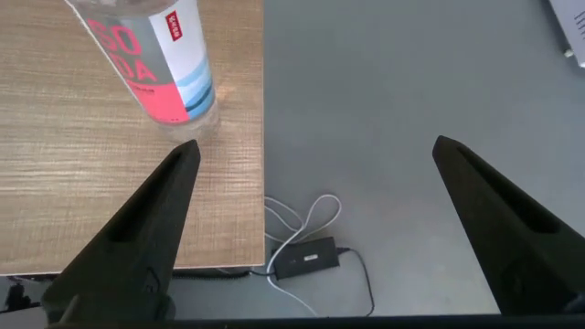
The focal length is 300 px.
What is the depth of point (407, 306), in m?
0.942
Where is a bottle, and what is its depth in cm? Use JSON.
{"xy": [144, 32], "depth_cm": 13.9}
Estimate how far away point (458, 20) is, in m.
1.385
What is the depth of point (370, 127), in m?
1.130
